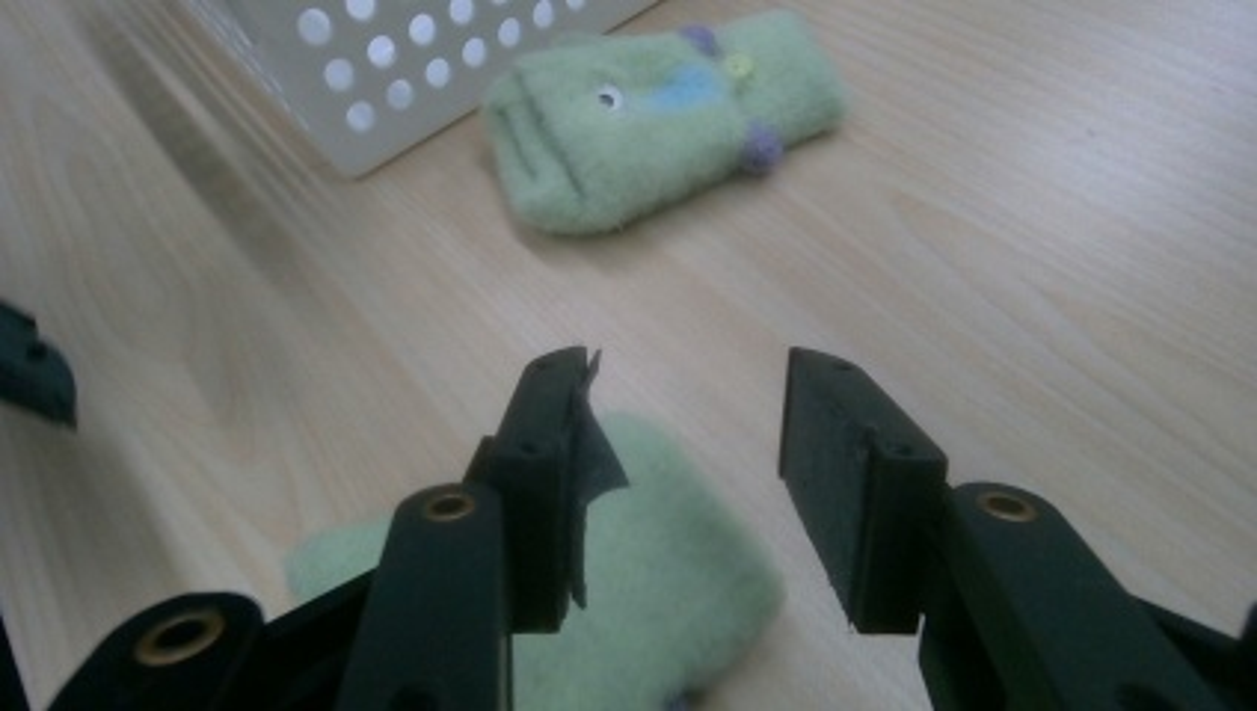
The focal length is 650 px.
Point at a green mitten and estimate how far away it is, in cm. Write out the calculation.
Position in the image: (629, 117)
Edges: (499, 162), (832, 66)
Apparent size = √((832 - 499)² + (162 - 66)²) = 347 px
Real size ≈ 11.4 cm
Depth = focal length × real size / apparent size = 650 × 11.4 / 347 = 21.4 cm
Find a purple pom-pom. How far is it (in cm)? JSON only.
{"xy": [760, 149], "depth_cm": 20.1}
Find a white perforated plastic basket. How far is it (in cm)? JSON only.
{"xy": [377, 66], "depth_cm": 20.1}
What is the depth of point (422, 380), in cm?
18.1
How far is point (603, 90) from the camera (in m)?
0.202
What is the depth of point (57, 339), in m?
0.199
